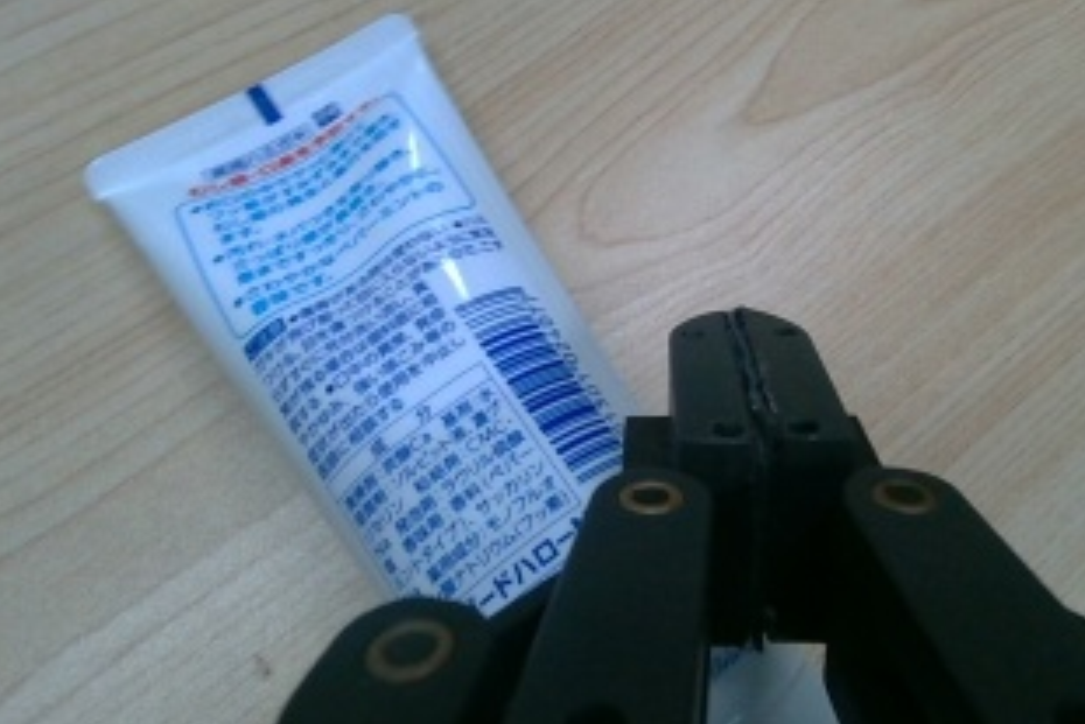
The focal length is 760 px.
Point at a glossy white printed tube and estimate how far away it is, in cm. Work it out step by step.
Position in the image: (313, 208)
Edge pixels: (258, 407), (533, 246)
Apparent size = sqrt((533 - 258)^2 + (407 - 246)^2) = 319 px
Real size ≈ 5.1 cm
Distance from the camera = focal length * real size / apparent size = 760 * 5.1 / 319 = 12.2 cm
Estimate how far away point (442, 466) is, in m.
0.114
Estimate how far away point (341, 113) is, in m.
0.133
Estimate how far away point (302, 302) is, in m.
0.121
